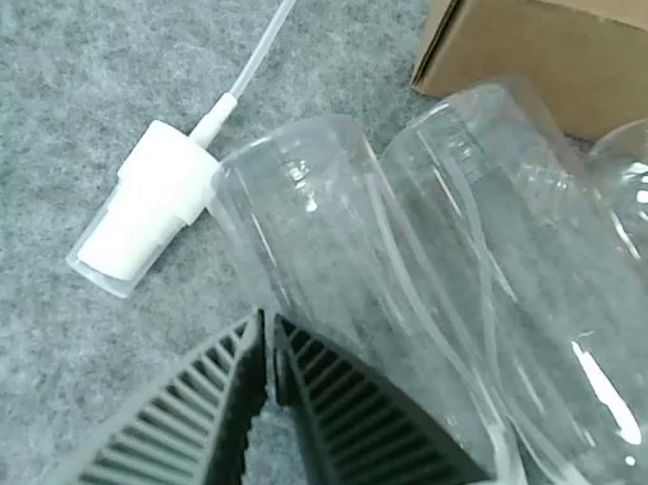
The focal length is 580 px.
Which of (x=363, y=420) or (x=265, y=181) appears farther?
(x=265, y=181)

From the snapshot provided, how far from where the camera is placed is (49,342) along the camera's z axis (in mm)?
152

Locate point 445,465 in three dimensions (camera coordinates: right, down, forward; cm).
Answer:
(1.8, 3.2, 8.2)

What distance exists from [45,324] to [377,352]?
8.8 centimetres

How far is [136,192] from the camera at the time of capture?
0.509 ft

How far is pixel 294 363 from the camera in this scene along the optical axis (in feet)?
0.38

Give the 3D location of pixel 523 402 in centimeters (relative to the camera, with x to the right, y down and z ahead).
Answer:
(5.0, 4.0, 14.2)

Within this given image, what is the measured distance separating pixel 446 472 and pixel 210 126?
0.12 m

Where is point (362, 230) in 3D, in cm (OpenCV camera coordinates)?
(1.0, -0.3, 15.5)

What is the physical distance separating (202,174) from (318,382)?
0.08 metres

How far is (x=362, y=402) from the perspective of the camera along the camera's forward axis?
0.10 m

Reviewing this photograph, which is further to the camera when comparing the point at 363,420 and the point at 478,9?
the point at 478,9

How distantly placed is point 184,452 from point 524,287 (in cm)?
9.7

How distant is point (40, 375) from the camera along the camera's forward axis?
0.493 ft

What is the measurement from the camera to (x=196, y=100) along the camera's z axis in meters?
0.17

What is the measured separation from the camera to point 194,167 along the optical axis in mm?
158

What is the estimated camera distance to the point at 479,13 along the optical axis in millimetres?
158

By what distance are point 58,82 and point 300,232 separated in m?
0.08

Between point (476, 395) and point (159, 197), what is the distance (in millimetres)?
97

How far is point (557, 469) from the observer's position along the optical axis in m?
0.14

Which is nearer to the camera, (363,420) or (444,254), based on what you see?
(363,420)
